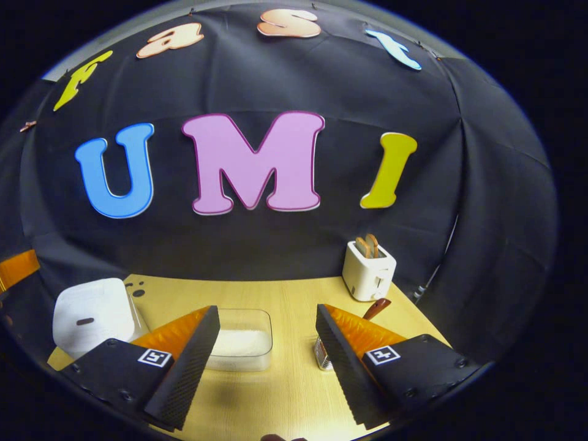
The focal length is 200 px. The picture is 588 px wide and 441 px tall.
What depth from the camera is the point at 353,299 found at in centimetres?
61.2

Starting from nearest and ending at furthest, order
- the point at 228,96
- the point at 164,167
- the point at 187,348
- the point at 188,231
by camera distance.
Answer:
the point at 187,348 → the point at 228,96 → the point at 164,167 → the point at 188,231

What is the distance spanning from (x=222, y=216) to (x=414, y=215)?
0.688m

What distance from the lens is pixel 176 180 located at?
0.453m

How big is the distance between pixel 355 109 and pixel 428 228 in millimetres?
569

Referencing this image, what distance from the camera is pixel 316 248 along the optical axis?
0.672 meters

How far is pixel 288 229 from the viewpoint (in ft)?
1.997

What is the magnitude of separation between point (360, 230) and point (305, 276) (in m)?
0.281

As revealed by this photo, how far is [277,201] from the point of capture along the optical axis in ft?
1.757

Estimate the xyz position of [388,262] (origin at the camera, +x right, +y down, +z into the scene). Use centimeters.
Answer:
(29.8, 14.3, 55.6)

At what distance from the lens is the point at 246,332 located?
42.5cm

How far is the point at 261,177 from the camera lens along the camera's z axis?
492mm

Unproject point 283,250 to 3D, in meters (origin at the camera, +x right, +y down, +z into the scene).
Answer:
(-0.032, 0.114, 0.646)

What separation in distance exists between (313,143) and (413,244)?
0.597 m

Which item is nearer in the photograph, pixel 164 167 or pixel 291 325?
pixel 164 167

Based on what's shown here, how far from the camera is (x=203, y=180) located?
46.3cm

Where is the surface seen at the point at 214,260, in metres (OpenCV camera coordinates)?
(-0.267, 0.155, 0.615)

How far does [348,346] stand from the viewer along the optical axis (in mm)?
84

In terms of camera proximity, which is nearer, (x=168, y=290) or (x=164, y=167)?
(x=164, y=167)

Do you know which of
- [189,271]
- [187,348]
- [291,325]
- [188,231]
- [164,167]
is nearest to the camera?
[187,348]

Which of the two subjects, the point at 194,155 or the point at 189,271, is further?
the point at 189,271

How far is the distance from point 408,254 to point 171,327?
0.849 meters

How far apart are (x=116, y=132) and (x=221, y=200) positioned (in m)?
0.406
